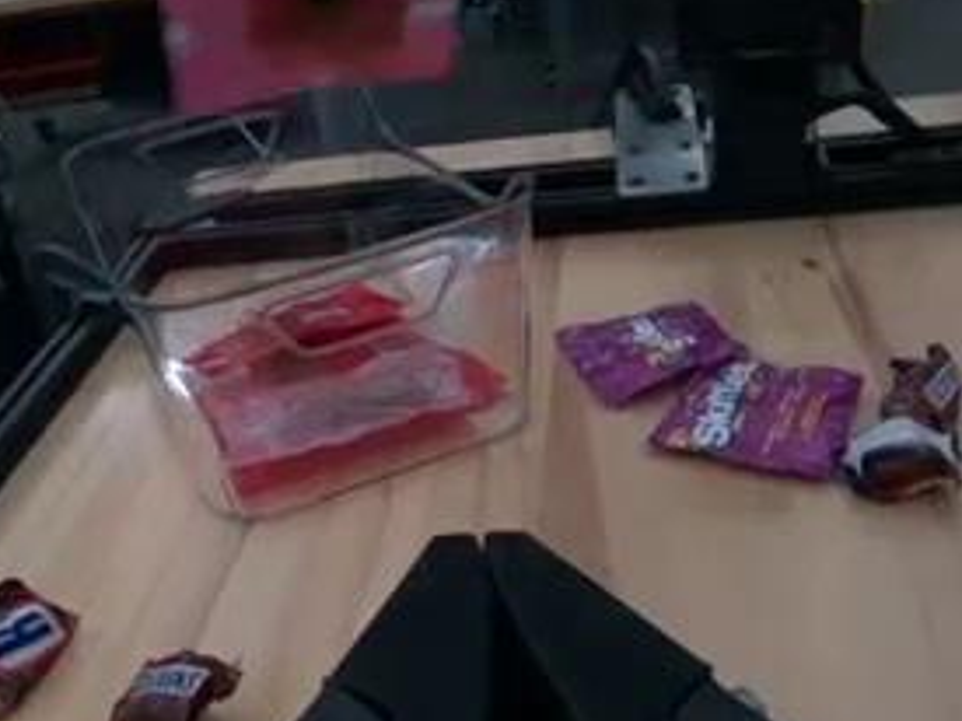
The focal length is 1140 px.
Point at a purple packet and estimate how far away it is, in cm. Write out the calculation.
Pixel: (627, 351)
Opposite edges: (578, 372), (710, 317)
Size in pixels = √((710 - 578)² + (372 - 317)²) = 143 px
Physical size ≈ 6.9 cm
Distance from the camera = focal length × physical size / size in pixels = 1140 × 6.9 / 143 = 55.0 cm
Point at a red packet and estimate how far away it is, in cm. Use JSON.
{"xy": [264, 47], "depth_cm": 38.4}
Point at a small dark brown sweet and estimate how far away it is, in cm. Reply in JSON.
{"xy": [187, 680], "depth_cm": 35.1}
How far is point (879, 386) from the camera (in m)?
0.47
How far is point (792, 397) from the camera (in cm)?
45.8
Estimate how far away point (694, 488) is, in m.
0.43
